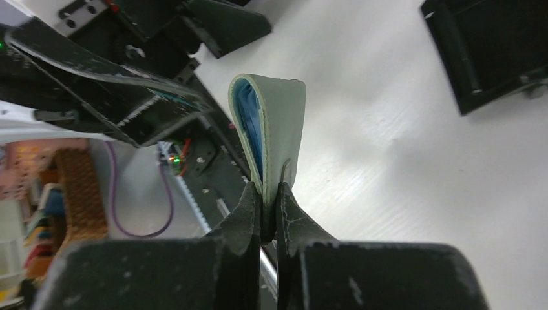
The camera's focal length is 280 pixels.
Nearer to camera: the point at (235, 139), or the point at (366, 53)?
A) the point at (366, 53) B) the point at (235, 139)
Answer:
A
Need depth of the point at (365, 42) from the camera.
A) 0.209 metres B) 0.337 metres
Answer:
B
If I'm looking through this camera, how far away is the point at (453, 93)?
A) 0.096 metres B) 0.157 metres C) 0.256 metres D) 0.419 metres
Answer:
C
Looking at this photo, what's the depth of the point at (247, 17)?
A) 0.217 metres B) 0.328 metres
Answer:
A
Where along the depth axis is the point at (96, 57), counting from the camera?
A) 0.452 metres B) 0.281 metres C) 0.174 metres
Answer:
C
